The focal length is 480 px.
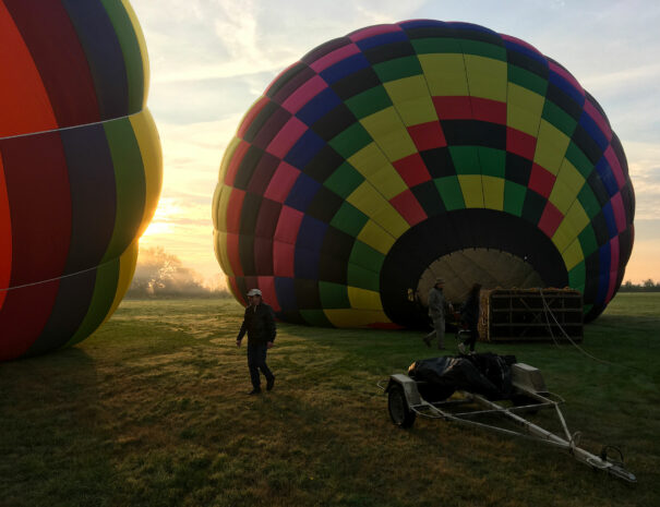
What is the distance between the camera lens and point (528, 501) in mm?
2957

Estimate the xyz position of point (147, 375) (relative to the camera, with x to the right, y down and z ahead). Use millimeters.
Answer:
(-2403, 1612, 6301)

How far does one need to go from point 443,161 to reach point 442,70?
2025 mm

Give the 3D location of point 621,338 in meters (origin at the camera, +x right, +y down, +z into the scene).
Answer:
(5.45, 1.59, 8.94)

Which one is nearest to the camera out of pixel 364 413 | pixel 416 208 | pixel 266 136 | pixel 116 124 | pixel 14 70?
pixel 364 413

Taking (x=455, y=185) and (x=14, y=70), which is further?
(x=455, y=185)

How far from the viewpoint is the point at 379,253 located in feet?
30.2

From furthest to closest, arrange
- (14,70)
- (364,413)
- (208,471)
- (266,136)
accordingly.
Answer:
(266,136)
(14,70)
(364,413)
(208,471)

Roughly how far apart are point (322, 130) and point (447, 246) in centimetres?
345

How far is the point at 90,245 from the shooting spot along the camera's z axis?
684cm

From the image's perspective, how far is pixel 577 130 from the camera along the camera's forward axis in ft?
32.9

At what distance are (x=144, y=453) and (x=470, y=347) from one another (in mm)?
5307

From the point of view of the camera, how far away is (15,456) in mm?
3721

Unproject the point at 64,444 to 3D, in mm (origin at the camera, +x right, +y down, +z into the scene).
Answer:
(-2198, 1583, 3961)

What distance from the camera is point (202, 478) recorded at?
3.32m

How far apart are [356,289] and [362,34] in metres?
5.87

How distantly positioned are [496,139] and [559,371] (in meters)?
4.85

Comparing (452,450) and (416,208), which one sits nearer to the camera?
(452,450)

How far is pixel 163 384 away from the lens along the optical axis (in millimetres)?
5844

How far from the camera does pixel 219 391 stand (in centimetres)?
548

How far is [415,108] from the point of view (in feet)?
30.8

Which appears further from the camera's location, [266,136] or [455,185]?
[266,136]

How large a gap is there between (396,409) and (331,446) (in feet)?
2.61
